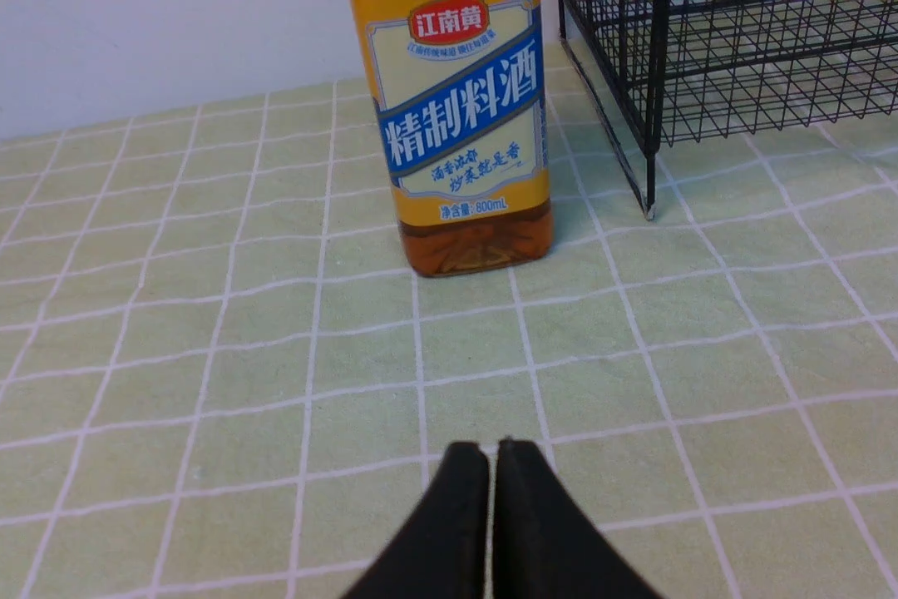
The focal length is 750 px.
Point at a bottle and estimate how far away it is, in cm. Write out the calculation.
Location: (451, 51)
Opposite edges: (381, 139), (546, 129)
Apparent size = sqrt((546 - 381)^2 + (139 - 129)^2) = 165 px
Actual size ≈ 7.2 cm
Depth = focal length * actual size / apparent size = 750 * 7.2 / 165 = 32.7 cm
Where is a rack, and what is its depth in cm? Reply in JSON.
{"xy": [880, 61], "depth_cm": 46.9}
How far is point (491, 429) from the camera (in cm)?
29.5
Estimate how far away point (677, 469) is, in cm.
27.2
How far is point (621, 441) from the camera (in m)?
0.28
